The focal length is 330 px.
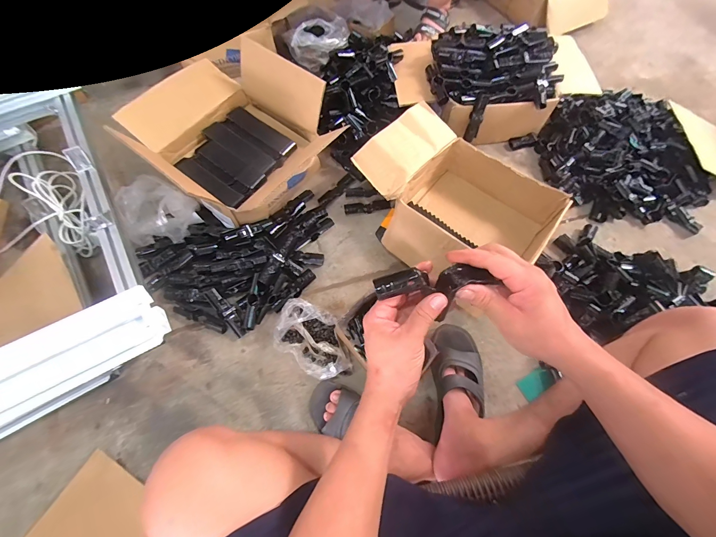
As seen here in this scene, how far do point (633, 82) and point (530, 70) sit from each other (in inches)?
22.22

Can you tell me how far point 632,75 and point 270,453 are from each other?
5.358 ft

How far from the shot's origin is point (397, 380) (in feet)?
1.134

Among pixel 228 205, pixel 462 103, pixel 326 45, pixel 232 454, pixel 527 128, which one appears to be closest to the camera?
pixel 232 454

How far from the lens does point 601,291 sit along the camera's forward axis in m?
0.750

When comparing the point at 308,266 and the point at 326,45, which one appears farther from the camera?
the point at 326,45

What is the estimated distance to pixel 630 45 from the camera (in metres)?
1.251

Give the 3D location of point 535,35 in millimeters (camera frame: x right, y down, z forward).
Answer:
(503, -661, 937)

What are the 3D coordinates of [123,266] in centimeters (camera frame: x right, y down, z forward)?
(-49.7, -0.4, 70.1)

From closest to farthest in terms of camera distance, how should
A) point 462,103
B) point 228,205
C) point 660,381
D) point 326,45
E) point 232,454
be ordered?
point 232,454, point 660,381, point 228,205, point 462,103, point 326,45

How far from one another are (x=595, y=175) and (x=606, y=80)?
0.606 metres

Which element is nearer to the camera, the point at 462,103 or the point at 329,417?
the point at 329,417

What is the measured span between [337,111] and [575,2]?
1108 millimetres

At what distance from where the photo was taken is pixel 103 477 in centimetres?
67.5

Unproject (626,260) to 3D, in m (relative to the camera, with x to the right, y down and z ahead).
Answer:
(0.661, -0.020, 0.812)

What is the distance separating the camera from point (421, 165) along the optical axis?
0.833 meters

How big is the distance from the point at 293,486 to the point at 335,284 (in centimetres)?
50.5

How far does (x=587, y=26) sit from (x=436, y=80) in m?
0.962

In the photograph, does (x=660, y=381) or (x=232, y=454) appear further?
(x=660, y=381)

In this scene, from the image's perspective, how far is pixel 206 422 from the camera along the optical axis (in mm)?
711

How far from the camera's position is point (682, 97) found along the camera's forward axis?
1.135m

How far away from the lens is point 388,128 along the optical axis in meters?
0.842

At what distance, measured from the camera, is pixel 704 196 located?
35.96 inches
